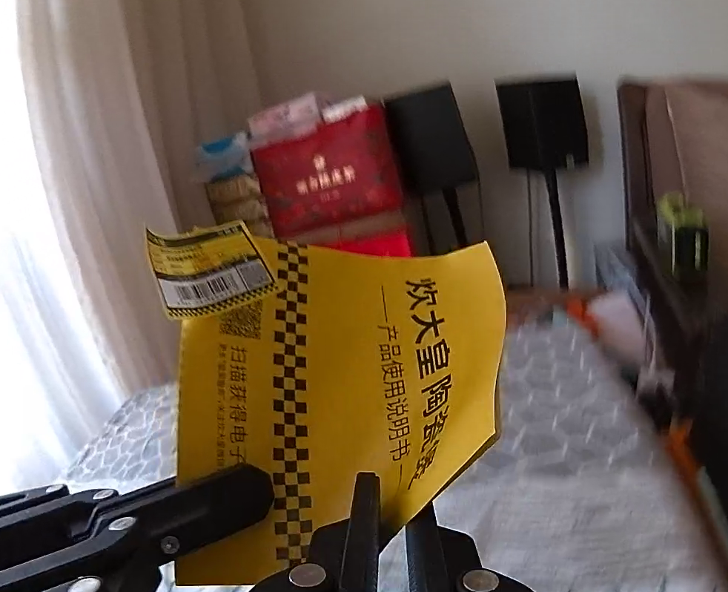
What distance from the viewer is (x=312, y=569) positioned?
2.98 inches

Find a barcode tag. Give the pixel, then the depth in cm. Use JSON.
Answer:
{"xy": [209, 270], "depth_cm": 14.4}

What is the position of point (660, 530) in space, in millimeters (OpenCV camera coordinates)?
(169, 126, 193)

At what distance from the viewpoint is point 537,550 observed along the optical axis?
0.694ft

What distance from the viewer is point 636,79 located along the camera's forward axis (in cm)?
92.9

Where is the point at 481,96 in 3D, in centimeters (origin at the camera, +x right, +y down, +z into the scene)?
(29.1, -52.7, 107.9)

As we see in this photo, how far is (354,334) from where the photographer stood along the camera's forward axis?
0.162m

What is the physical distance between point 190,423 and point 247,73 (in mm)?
1159

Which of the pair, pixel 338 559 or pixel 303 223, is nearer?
pixel 338 559

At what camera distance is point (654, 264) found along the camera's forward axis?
25.77 inches

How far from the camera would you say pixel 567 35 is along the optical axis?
3.146ft

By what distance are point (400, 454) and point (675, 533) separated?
0.189 meters

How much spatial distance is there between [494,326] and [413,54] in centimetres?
114.7

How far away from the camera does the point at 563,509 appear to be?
234mm

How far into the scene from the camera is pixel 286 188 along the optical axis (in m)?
0.902

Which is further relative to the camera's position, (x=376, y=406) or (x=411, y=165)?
(x=411, y=165)

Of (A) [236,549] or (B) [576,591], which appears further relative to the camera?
(B) [576,591]

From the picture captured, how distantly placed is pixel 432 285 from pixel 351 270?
32 mm
